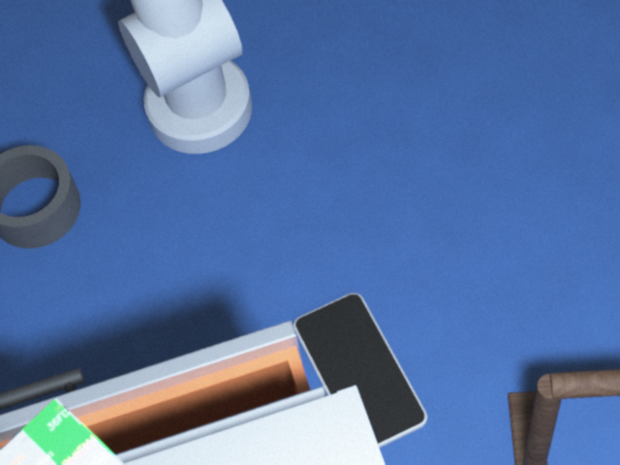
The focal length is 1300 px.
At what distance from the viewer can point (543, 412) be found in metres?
1.046

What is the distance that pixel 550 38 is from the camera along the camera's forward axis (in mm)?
1455

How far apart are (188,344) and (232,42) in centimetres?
30.7

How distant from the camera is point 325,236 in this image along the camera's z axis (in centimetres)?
135.8

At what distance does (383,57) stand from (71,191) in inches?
14.90

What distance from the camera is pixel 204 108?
54.64 inches

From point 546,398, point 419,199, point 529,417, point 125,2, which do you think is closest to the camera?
point 546,398

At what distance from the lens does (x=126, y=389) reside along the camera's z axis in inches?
33.42

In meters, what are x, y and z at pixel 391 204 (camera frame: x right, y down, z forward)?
(0.086, -0.029, 1.369)

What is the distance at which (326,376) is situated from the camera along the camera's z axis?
1274 millimetres

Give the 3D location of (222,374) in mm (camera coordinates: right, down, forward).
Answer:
(-58, 94, 866)

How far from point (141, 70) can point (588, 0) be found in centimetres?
51.5

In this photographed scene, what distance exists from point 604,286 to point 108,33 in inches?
24.97

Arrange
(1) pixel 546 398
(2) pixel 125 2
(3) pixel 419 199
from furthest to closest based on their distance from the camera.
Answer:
1. (2) pixel 125 2
2. (3) pixel 419 199
3. (1) pixel 546 398

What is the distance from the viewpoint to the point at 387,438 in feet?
4.063

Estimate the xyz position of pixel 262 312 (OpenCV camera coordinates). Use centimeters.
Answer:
(-4.9, 8.1, 132.2)

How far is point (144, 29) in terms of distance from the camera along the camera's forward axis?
4.211 ft

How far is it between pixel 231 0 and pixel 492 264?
1.490ft

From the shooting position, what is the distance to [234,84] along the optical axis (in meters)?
1.417

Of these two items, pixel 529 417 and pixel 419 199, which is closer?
pixel 529 417

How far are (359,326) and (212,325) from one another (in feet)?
0.492

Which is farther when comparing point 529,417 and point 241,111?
point 241,111

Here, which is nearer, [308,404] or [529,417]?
[308,404]
